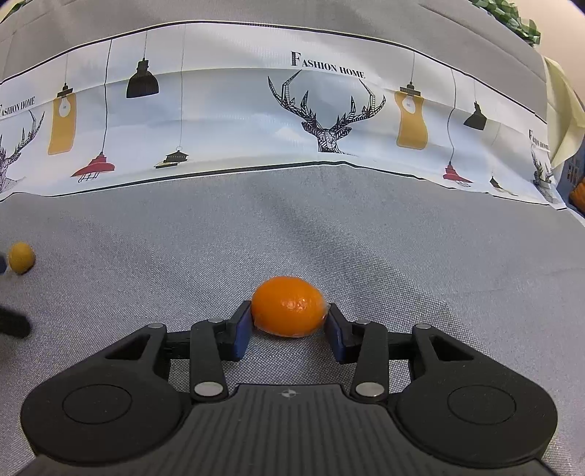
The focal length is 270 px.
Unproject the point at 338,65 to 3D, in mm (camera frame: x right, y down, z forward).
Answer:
(76, -284, 362)

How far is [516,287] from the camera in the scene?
18.1cm

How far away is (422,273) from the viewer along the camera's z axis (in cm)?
18.9

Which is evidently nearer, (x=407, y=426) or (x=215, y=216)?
(x=407, y=426)

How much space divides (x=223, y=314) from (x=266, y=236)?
84 mm

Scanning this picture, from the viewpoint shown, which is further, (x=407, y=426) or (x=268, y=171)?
(x=268, y=171)

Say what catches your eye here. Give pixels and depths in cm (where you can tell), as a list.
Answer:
- yellow fruit [21,257]
- orange fruit [289,307]: 12.5 cm
- grey cloth [402,248]: 21.4 cm
- white printed cloth [226,121]: 37.6 cm

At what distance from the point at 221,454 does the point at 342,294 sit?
143 mm

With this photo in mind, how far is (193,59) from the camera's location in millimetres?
325

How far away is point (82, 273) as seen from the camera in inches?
6.52

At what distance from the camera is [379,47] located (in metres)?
0.35

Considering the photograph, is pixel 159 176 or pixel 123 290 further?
pixel 159 176

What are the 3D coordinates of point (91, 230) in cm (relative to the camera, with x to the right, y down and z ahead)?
(-18.9, -1.4, 20.9)

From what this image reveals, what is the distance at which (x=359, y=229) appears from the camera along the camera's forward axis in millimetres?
232

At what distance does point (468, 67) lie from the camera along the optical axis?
0.37m

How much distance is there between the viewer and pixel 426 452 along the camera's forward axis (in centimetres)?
3.5

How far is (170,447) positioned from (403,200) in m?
0.31

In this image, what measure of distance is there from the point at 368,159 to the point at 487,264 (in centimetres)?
25.2
